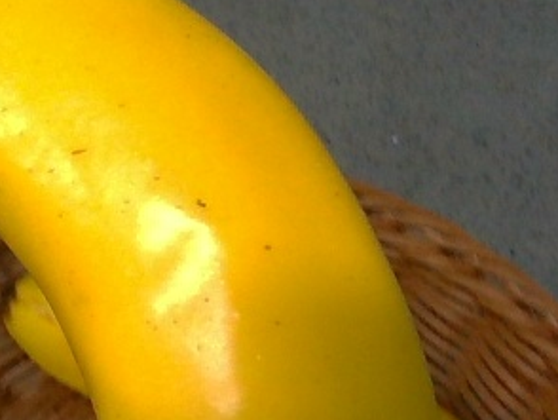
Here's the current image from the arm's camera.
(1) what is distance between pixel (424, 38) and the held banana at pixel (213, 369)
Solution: 35.2 cm
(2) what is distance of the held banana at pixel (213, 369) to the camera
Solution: 6.8 cm
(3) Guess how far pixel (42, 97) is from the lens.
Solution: 7.6 cm
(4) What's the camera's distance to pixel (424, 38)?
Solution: 39.7 cm
